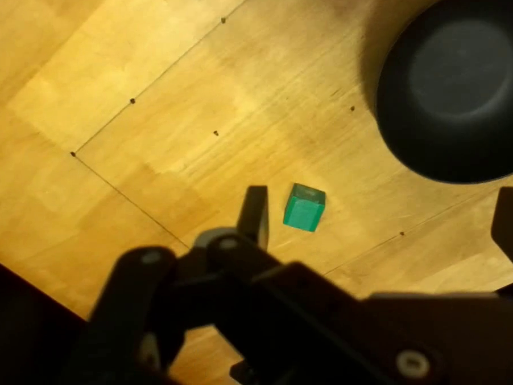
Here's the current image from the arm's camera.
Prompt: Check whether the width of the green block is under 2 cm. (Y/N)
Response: N

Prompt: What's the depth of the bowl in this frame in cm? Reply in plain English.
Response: From the lens, the bowl is about 39.8 cm away.

